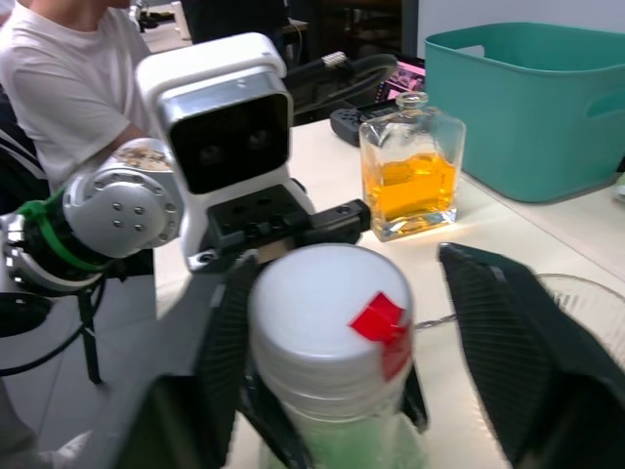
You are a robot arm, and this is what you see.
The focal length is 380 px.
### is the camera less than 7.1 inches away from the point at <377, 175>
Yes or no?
No.

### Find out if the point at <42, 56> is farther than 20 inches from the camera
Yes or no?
Yes.

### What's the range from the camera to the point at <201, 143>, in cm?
Approximately 12.3 centimetres.

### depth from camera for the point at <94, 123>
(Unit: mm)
Approximately 829 millimetres.

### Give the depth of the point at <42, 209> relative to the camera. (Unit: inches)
Approximately 9.3 inches.

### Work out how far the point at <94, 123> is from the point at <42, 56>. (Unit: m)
Approximately 0.160 metres.

